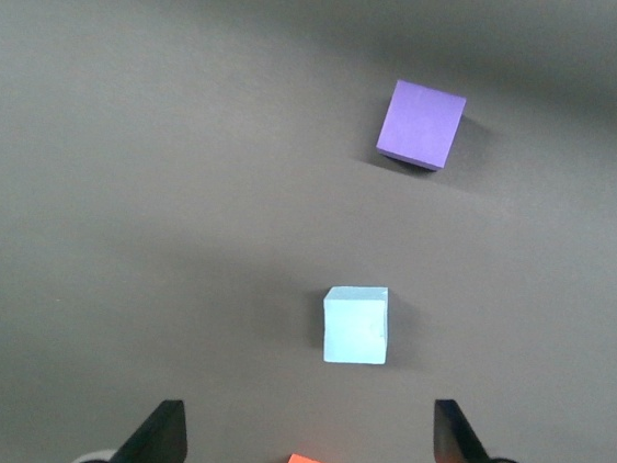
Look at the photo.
Do you know how wide the purple block at 422,117 is?
(A) 118 millimeters
(B) 31 millimeters
(C) 60 millimeters
C

Checking: how far is the blue block at 354,309 from my camera right now?
(A) 860 millimeters
(B) 402 millimeters
B

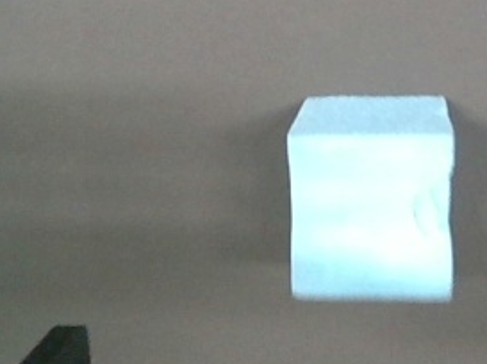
Do you know how wide the block is?
(A) 56 millimeters
(B) 28 millimeters
A

Checking: how far is the block from my camera right now?
(A) 144 millimeters
(B) 239 millimeters
B

